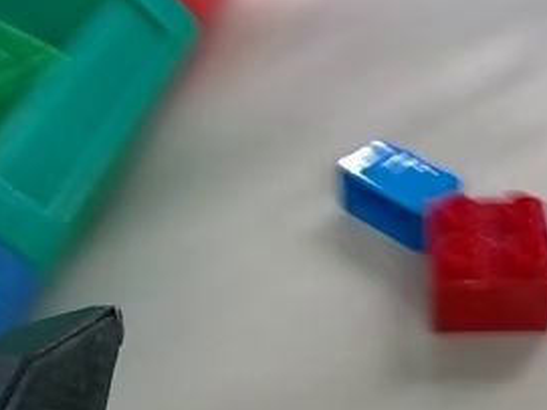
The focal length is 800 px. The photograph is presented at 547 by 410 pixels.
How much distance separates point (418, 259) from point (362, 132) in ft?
0.214

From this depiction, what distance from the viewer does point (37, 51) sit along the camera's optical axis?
25.4cm

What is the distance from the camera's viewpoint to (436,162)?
260 mm

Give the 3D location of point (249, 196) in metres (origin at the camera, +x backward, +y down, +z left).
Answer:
(-0.258, -0.002, 0.007)

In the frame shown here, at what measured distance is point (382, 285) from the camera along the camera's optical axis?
22.2 cm

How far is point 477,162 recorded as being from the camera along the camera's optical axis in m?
0.258

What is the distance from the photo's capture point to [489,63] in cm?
30.3

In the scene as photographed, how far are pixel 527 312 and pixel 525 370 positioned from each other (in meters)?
0.015

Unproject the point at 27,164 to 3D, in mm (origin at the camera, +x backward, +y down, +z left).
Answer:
(-213, -10, 63)

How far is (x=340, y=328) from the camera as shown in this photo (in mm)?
212

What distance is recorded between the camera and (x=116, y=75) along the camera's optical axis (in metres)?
0.254

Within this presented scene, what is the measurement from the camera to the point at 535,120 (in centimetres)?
27.2

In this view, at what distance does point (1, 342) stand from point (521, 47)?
0.878 ft

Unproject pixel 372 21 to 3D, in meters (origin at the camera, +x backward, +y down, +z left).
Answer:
(-0.338, -0.076, -0.041)

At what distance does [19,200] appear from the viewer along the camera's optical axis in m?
0.200
